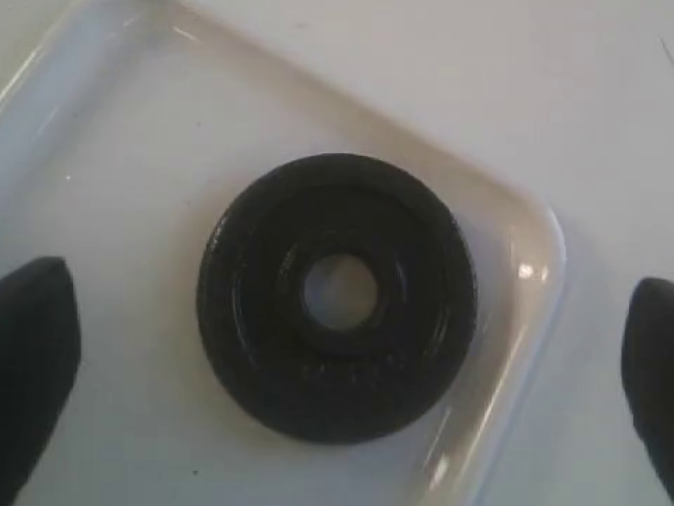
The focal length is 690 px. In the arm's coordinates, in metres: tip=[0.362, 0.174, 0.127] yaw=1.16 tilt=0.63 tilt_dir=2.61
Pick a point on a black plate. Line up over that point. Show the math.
Black plate: at (336, 295)
Going straight down, the gripper lands at: (329, 348)
Gap right in the image ≈ 0.002 m
Gap up in the image ≈ 0.017 m
Image right, in the arm's axes = (cos(yaw), sin(yaw)) = (cos(1.16), sin(1.16)) = (0.399, 0.917)
Image up, in the arm's axes = (-sin(yaw), cos(yaw)) = (-0.917, 0.399)
Move = gap right × image right + gap up × image up = 0.002 × (0.399, 0.917) + 0.017 × (-0.917, 0.399) = (-0.015, 0.009) m
Target = tip + move = (0.362, 0.174) + (-0.015, 0.009) = (0.347, 0.183) m
Distance to move = √((-0.015)² + 0.009²) = 0.017 m
Lined up already (within 0.02 m)? 0.017 < 0.02, so yes
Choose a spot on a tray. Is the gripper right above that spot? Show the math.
Tray: at (134, 134)
Going straight down, the gripper lands at: (329, 348)
Gap right in the image ≈ -0.072 m
Gap up in the image ≈ 0.073 m
Image right, in the arm's axes = (cos(yaw), sin(yaw)) = (cos(1.16), sin(1.16)) = (0.399, 0.917)
Image up, in the arm's axes = (-sin(yaw), cos(yaw)) = (-0.917, 0.399)
Move = gap right × image right + gap up × image up = -0.072 × (0.399, 0.917) + 0.073 × (-0.917, 0.399) = (-0.096, -0.037) m
Target = tip + move = (0.362, 0.174) + (-0.096, -0.037) = (0.266, 0.137) m
Distance to move = √((-0.096)² + (-0.037)²) = 0.103 m
Lined up (within 0.02 m)? 0.103 ≥ 0.02, so no
